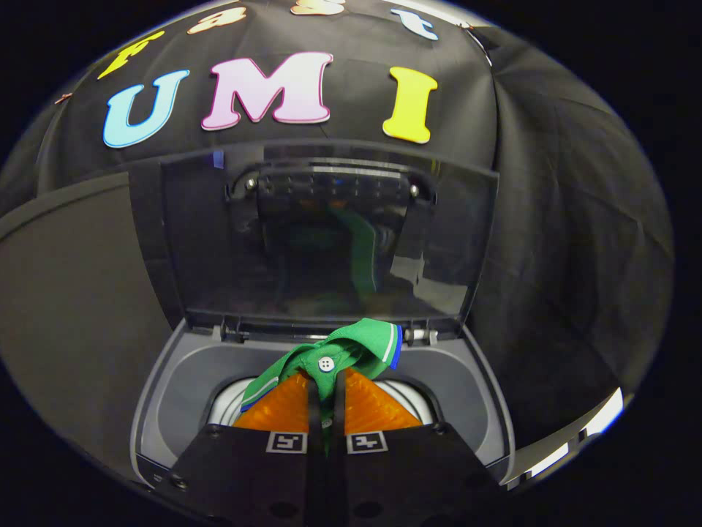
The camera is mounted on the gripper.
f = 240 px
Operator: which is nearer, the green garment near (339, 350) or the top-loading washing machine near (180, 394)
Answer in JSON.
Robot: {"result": "green garment"}
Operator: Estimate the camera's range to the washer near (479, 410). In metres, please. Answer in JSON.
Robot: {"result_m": 0.20}
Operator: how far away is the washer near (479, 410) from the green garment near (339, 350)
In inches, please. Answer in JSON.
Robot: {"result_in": 9}
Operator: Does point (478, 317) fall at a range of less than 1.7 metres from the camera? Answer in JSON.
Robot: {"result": true}
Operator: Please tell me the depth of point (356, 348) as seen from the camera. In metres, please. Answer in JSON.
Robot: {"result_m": 0.14}
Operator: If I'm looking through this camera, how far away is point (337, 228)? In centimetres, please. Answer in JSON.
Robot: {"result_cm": 24}
